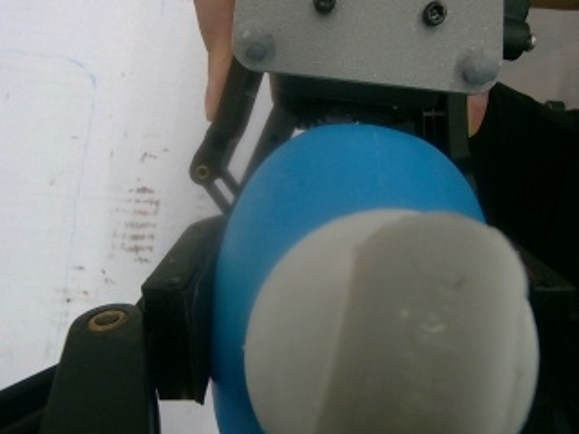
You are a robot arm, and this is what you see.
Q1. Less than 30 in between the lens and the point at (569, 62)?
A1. No.

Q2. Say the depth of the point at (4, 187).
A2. 14.8 in.

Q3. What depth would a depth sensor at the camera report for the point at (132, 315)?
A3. 2.8 in.

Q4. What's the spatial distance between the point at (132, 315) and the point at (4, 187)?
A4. 15.4 in.

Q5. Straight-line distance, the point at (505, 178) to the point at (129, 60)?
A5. 17.7 in.

